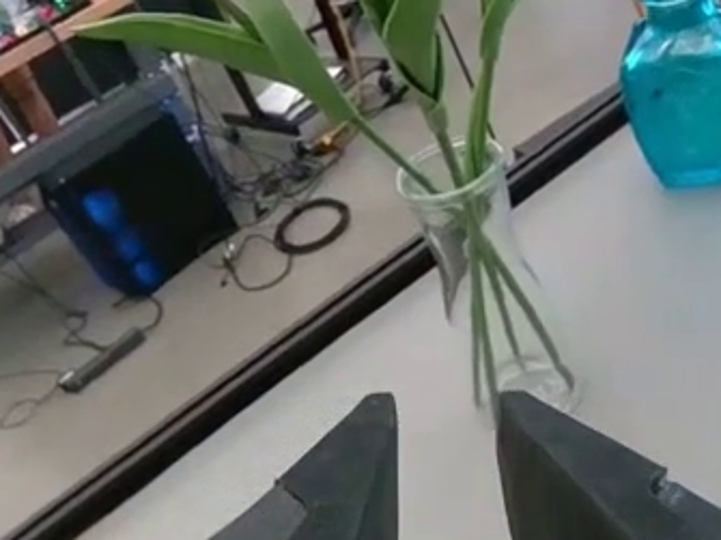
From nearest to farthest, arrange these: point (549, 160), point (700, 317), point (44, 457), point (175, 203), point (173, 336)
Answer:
point (700, 317), point (549, 160), point (44, 457), point (173, 336), point (175, 203)

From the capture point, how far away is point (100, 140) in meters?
2.381

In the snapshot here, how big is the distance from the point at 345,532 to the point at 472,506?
0.892 feet

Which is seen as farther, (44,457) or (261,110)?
(261,110)

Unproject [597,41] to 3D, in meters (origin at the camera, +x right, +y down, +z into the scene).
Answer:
(0.893, -0.856, 2.647)

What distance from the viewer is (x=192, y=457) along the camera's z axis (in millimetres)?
417

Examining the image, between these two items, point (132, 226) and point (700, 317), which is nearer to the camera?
point (700, 317)

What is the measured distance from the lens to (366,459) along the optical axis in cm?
7.8

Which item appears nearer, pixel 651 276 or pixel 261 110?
pixel 651 276

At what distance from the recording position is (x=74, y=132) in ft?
7.906

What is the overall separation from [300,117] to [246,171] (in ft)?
1.065

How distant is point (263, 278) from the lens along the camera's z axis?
2.257 metres

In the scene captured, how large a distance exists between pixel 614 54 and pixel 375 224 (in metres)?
1.094

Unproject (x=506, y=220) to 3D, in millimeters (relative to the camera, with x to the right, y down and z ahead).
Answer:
(65, -22, 309)

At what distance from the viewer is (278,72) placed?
0.915 feet

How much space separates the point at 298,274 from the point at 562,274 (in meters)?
1.805

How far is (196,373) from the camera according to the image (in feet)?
6.532

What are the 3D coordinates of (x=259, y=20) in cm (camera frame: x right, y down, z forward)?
(-3.8, -9.3, 26.8)

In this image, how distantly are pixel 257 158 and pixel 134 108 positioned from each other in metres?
0.663

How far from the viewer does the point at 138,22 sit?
0.885 feet

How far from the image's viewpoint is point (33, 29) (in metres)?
2.324

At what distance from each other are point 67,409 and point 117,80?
1237mm

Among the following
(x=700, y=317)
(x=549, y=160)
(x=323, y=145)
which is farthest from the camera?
(x=323, y=145)
